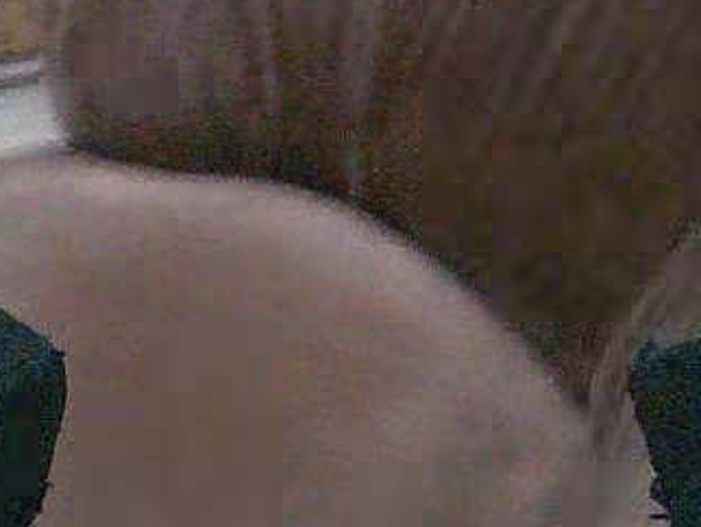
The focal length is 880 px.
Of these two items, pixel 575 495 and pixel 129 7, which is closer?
pixel 575 495

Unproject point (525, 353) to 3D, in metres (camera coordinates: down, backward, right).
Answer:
(0.061, -0.608, 0.117)

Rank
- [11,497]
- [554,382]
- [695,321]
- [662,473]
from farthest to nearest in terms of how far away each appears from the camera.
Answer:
[554,382], [695,321], [662,473], [11,497]

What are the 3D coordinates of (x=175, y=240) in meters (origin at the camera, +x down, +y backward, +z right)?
(-0.017, -0.652, -0.131)

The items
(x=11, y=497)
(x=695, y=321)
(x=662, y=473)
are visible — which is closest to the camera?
(x=11, y=497)

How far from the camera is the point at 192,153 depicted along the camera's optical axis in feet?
2.566

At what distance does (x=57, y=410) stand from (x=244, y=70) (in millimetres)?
675

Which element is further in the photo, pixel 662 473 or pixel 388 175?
pixel 388 175

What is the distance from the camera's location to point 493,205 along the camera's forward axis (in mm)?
634

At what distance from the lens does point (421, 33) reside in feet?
2.236

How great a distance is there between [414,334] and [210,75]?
12.05 inches

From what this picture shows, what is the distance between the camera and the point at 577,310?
57.5 cm

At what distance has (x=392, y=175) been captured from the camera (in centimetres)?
72.0

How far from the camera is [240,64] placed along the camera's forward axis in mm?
749

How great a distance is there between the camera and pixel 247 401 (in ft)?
1.652

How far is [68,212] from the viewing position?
668 millimetres

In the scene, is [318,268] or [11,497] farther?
[318,268]

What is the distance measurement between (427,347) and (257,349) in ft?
0.381

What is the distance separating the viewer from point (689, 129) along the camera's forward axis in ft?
1.677

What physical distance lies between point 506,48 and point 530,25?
22 mm

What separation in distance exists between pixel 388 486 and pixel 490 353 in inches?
6.16

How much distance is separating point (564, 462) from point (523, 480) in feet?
0.115

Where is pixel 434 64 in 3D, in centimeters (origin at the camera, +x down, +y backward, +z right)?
(-14.9, -67.3, 6.2)
